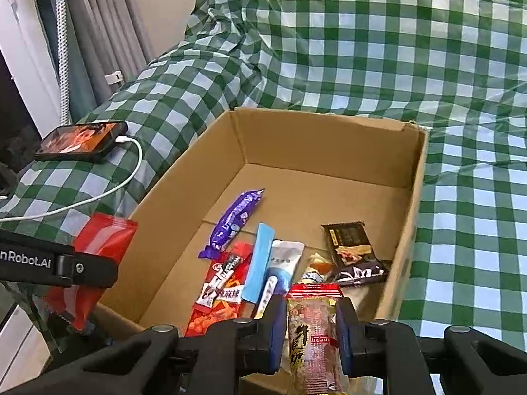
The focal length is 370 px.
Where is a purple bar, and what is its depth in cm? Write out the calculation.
Position in the image: (233, 222)
Edges: (204, 258), (256, 190)
Size in pixels = √((256 - 204)² + (258 - 190)²) = 86 px
Actual size ≈ 11.0 cm
Distance from the camera = focal length · actual size / size in pixels = 370 · 11.0 / 86 = 47.3 cm
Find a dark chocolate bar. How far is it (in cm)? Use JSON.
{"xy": [354, 254], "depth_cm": 37.3}
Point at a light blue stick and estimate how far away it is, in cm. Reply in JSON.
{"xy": [259, 264], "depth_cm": 41.2}
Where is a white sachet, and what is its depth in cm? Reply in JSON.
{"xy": [284, 259], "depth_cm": 42.1}
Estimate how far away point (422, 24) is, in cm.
59.9
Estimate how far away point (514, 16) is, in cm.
52.9
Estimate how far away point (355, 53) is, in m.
0.671
